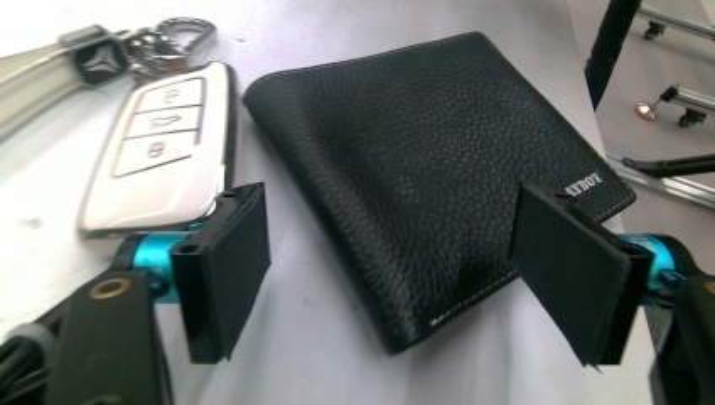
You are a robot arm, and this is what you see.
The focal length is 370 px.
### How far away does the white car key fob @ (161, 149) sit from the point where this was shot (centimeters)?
10.4 centimeters.

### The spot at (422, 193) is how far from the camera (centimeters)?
10.8 centimeters.

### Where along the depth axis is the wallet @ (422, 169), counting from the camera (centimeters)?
11.2 centimeters.

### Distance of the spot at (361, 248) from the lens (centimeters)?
9.8 centimeters.

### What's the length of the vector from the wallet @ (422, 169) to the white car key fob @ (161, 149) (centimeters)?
7.7 centimeters.

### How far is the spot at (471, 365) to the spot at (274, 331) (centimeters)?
5.6 centimeters.

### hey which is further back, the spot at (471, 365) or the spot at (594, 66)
The spot at (594, 66).

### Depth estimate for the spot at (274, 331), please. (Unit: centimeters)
9.9 centimeters.

